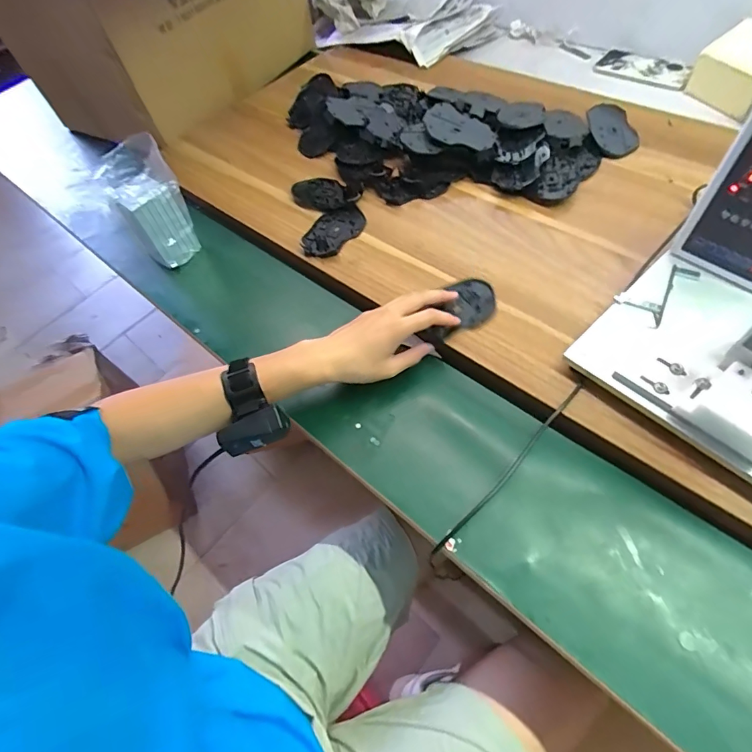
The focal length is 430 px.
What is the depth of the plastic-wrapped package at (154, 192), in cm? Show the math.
Edge pixels: (116, 145), (185, 265)
Actual size ≈ 20.2 cm
Size in pixels = √((185 − 116)² + (265 − 145)²) = 138 px
Depth = focal length × actual size ÷ size in pixels = 430 × 20.2 ÷ 138 = 62.9 cm
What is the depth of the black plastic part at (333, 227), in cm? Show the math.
Edge pixels: (305, 255), (359, 209)
Actual size ≈ 10.5 cm
Size in pixels = √((359 − 305)² + (255 − 209)²) = 71 px
Depth = focal length × actual size ÷ size in pixels = 430 × 10.5 ÷ 71 = 63.6 cm
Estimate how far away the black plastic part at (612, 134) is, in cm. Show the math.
Edge pixels: (597, 104), (625, 156)
Actual size ≈ 9.5 cm
Size in pixels = √((625 − 597)² + (156 − 104)²) = 59 px
Depth = focal length × actual size ÷ size in pixels = 430 × 9.5 ÷ 59 = 69.2 cm
